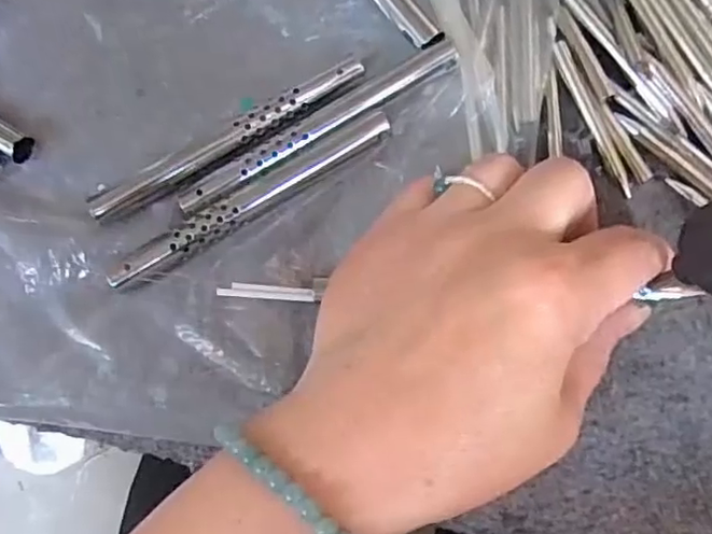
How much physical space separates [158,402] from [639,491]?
0.16 meters

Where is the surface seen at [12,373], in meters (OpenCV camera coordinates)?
(-0.119, 0.037, 0.213)

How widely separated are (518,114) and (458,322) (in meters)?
0.10

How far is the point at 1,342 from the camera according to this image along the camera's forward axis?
216 mm

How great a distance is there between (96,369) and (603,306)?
160 millimetres

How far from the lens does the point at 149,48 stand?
24.3 centimetres

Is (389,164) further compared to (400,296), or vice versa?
(389,164)

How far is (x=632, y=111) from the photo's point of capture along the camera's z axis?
0.23m

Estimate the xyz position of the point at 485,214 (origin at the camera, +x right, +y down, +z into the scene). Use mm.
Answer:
(37, -15, 187)

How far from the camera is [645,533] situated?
0.684 ft

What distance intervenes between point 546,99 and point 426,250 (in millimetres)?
88

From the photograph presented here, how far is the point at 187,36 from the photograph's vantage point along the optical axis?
24.4cm

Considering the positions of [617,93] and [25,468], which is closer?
[617,93]

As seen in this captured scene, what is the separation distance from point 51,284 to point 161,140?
0.215 feet

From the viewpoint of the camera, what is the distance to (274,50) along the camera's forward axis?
24.4cm

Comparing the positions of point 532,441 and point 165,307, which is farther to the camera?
point 165,307

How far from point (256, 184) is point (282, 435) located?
90mm

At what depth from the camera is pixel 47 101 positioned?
23.5 centimetres

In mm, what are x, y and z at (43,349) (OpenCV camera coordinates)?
(-109, 29, 216)

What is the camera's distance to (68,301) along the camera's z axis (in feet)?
0.72

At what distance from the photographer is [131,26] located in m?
0.24

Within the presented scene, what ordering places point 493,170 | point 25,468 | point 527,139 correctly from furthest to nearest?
point 25,468 > point 527,139 > point 493,170

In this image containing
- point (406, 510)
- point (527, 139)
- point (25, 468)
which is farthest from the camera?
point (25, 468)
